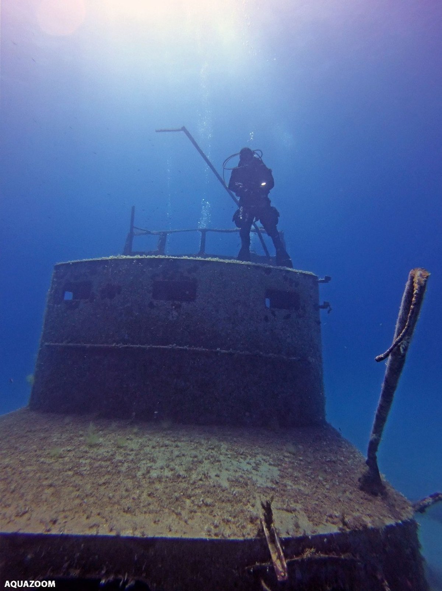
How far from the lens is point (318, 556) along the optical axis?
2473 mm

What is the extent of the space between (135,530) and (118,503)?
1.61 ft

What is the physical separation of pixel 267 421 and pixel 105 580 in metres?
3.52

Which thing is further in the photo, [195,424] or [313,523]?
[195,424]

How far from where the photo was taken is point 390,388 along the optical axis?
3.54m

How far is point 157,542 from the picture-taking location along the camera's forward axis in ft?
7.69

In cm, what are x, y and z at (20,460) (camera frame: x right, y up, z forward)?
(-254, -210, 369)

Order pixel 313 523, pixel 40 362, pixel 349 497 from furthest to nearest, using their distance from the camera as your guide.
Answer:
1. pixel 40 362
2. pixel 349 497
3. pixel 313 523

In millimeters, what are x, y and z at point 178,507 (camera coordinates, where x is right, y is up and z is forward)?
(-409, -2052, 2816)

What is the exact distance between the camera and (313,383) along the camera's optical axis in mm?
5957

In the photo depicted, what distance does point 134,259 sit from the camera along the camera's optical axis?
6.06 meters

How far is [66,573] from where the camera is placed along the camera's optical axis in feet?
7.24

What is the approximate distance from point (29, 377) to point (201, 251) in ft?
22.4

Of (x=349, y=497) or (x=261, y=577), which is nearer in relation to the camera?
(x=261, y=577)

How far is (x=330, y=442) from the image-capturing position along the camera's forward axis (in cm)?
502

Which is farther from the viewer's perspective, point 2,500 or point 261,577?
point 2,500

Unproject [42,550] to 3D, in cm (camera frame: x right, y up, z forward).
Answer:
(-140, -200, 228)

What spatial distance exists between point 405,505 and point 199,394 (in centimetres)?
325

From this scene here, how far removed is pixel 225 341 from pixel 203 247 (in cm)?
675

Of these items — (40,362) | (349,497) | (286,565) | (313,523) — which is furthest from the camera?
(40,362)

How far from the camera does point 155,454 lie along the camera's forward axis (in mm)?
3924

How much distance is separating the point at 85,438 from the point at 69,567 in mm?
2316

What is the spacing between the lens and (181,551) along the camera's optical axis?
2.34 metres
